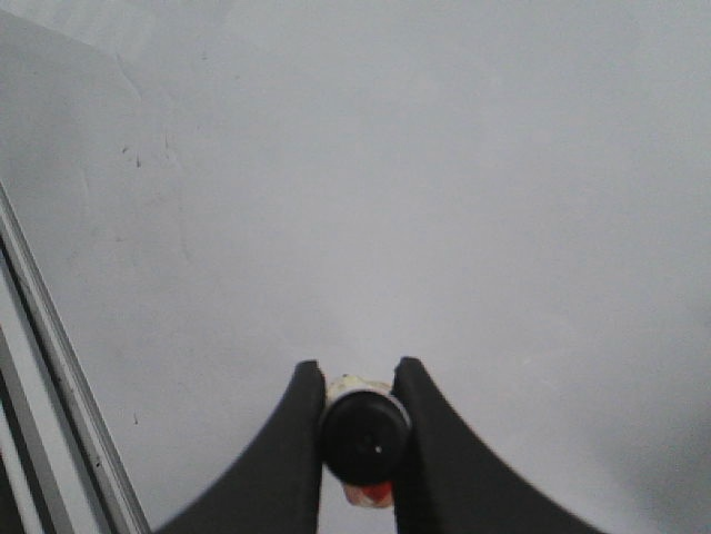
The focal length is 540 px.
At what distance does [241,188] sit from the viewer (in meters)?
0.258

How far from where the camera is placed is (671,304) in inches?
6.35

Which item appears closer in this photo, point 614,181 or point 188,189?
point 614,181

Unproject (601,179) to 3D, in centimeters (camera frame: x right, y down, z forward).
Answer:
(7.7, -2.4, 17.5)

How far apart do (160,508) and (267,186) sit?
16.4cm

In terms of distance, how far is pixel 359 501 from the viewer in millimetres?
102

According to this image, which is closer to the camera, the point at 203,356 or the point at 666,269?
the point at 666,269

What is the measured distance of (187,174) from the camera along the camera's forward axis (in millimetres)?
280

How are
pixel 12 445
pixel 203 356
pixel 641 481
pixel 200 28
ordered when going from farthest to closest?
1. pixel 12 445
2. pixel 200 28
3. pixel 203 356
4. pixel 641 481

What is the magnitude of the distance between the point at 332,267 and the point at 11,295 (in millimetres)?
252

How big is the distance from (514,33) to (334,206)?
0.307 feet

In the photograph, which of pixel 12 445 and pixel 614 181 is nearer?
pixel 614 181

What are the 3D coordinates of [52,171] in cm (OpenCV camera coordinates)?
(-19.7, -5.4, 35.2)

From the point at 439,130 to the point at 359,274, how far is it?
6.4 cm

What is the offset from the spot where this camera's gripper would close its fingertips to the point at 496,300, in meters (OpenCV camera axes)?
(0.046, -0.016, 0.071)

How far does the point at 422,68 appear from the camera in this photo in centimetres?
21.2

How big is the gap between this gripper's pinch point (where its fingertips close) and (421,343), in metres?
0.087

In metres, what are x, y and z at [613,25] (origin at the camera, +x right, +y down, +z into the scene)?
(0.082, -0.074, 0.177)

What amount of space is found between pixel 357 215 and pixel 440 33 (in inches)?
3.01

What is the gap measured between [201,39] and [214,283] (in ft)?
0.420

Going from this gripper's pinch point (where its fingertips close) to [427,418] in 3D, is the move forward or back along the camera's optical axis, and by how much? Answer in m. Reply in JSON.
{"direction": "back", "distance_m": 0.031}

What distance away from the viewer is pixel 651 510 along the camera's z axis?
0.521ft

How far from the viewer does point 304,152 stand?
23.9cm

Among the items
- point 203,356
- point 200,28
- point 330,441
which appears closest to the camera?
point 330,441

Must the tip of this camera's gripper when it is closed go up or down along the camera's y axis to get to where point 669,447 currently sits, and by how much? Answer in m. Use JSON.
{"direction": "down", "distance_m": 0.023}

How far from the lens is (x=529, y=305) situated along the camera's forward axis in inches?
7.19

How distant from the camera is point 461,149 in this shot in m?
0.200
